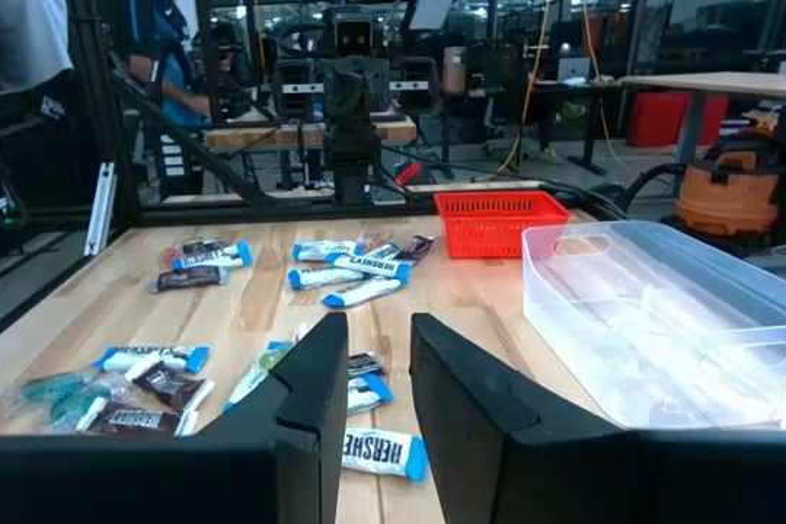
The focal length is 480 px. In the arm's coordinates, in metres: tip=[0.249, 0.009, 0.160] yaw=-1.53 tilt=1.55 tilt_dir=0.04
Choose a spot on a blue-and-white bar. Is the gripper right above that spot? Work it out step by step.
Blue-and-white bar: pixel (376, 454)
Spot straight below the gripper: below the image
Error right in the image ≈ 0.002 m
Error up in the image ≈ 0.132 m
Image right, in the arm's axes = (cos(yaw), sin(yaw)) = (cos(-1.53), sin(-1.53)) = (0.041, -0.999)
Image up, in the arm's axes = (-sin(yaw), cos(yaw)) = (0.999, 0.041)
Move = error right × image right + error up × image up = 0.002 × (0.041, -0.999) + 0.132 × (0.999, 0.041) = (0.132, 0.003) m
New position = tip + move = (0.249, 0.009) + (0.132, 0.003) = (0.381, 0.012) m
Distance to move = √(0.132² + 0.003²) = 0.132 m
Lined up (within 0.02 m)? 0.132 ≥ 0.02, so no
